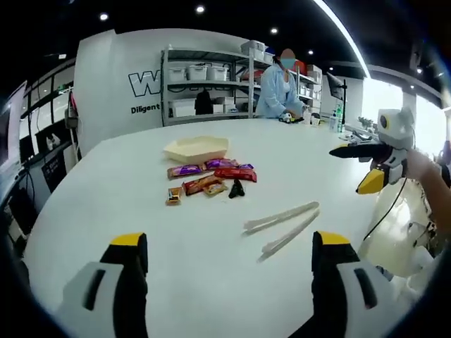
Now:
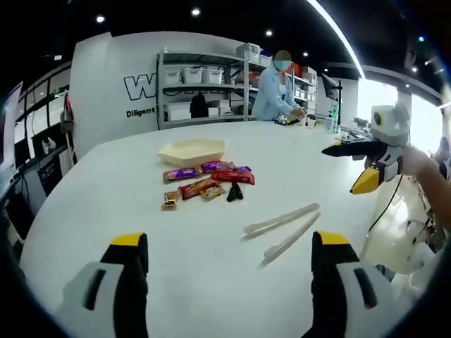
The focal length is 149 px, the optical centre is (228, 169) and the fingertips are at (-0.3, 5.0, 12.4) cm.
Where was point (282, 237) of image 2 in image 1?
[282, 234]
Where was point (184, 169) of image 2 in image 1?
[188, 166]
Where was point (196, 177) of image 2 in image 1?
[199, 174]
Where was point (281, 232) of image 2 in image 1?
[280, 228]
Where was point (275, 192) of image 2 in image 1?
[276, 190]
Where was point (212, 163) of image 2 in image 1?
[215, 160]
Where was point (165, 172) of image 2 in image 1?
[169, 169]
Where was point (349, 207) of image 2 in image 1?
[351, 206]
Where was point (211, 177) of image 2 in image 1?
[214, 174]
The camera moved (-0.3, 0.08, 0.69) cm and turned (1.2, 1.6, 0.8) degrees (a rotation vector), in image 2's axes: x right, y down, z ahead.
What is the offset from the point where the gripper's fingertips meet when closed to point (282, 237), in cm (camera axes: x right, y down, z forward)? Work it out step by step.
Match in image 1: (282, 234)
Lens distortion: too large to triangulate
Depth ≈ 17.6 cm
Right of the camera ≈ 7.3 cm
Down from the camera ≈ 9.2 cm
Offset = (right, down, depth) − fingertips = (7.3, 9.2, 17.6) − (-0.3, 5.0, 12.4) = (7.6, 4.2, 5.2) cm
If I closed now, would that point be between the fingertips? no
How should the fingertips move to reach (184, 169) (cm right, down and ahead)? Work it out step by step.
Match in image 1: (188, 166)
Lens distortion: small
With the camera's turn undone = (188, 166) rotated by (-1.2, -1.6, -0.8) degrees = (183, 170)
Parallax in x = 183 − 184 = -1 px, too small to triangulate
Depth ≈ 33.2 cm
Right of the camera ≈ -10.0 cm
Down from the camera ≈ 0.0 cm
Offset = (right, down, depth) − fingertips = (-10.0, 0.0, 33.2) − (-0.3, 5.0, 12.4) = (-9.7, -5.0, 20.8) cm
If I closed now, would that point be between the fingertips? no
